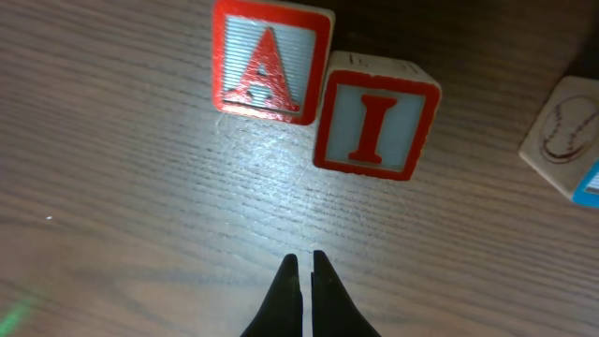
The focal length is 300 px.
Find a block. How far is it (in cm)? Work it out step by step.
Location: (271, 34)
Opposite edges: (212, 50), (324, 68)
Span in the image = sqrt((324 - 212)**2 + (68 - 50)**2) = 113 px
True span ~ 2.9 cm
Distance = focal length * true span / span in the image = 300 * 2.9 / 113 = 7.7 cm
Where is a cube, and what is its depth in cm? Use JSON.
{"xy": [560, 145], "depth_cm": 9.1}
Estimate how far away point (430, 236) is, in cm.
13.4
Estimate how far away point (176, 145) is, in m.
0.128
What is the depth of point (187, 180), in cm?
13.6
